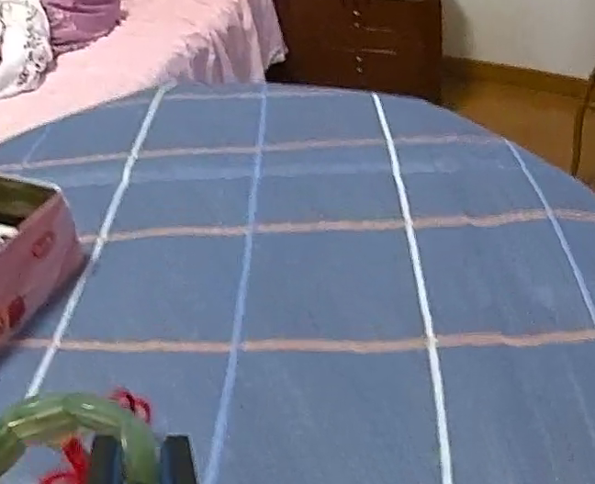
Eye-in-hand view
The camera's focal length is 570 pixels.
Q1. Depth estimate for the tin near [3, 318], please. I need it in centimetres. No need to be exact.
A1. The camera is 25 cm from the tin near [3, 318].

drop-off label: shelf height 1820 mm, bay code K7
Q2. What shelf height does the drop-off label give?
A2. 1820 mm

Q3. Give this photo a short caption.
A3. Blue checked cloth beside a pink bed

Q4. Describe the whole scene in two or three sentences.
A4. A surface covered with a blue cloth with white, light blue and pinkish lines fills most of the view, with an open pink box at the left edge. A curved green object with red cord is near the gripper at the lower left. Behind are a pink-covered bed, a dark brown piece of furniture and a wooden floor.

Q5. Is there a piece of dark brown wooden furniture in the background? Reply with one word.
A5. Yes

